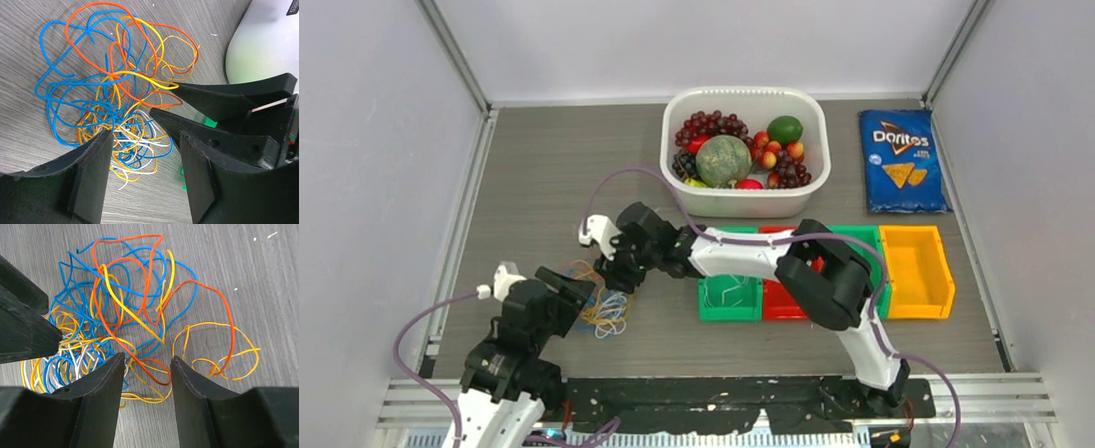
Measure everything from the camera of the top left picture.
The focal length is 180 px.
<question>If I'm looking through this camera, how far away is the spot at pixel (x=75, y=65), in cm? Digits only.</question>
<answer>17.7</answer>
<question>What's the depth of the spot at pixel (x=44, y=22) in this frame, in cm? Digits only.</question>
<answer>15.2</answer>
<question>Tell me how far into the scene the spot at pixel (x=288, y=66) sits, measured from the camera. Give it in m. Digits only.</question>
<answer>0.287</answer>
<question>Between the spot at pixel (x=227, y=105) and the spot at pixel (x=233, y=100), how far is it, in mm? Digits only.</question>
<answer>11</answer>
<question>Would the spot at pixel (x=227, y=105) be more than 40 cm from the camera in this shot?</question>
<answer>No.</answer>
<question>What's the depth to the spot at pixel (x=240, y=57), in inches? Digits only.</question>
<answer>13.7</answer>
